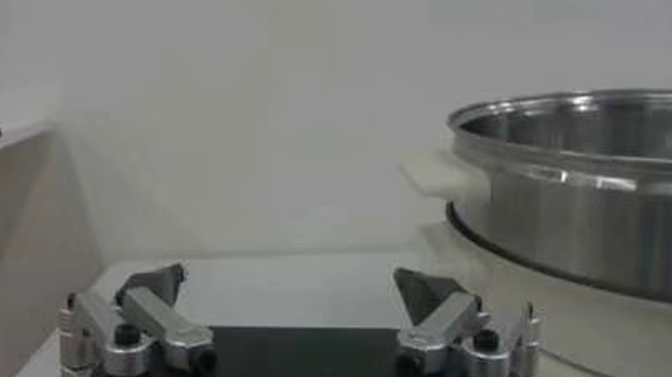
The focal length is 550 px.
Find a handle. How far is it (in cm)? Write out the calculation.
Position in the image: (446, 179)
Opposite edges: (406, 176), (487, 176)
Apparent size = 487 − 406 = 81 px
Real size ≈ 5.3 cm
Depth = focal length × real size / apparent size = 550 × 5.3 / 81 = 36.0 cm
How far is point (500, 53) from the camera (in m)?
0.673
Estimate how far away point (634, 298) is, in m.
0.276
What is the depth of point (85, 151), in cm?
75.9
